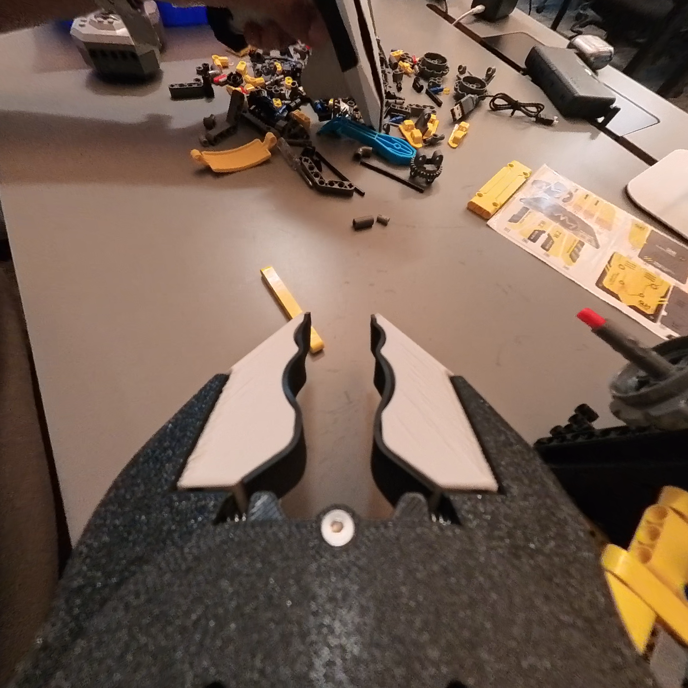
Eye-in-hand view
[request] Am I right that the spot at column 191, row 280 is closer to the camera than the spot at column 394, row 202, or not?
[reply] yes
[request] Depth estimate for the spot at column 0, row 217, please. Answer in inches.
[reply] about 11.1 in
[request] For my depth test, please say which of the spot at column 658, row 475 and the spot at column 172, row 43 is the farther object.
[reply] the spot at column 172, row 43
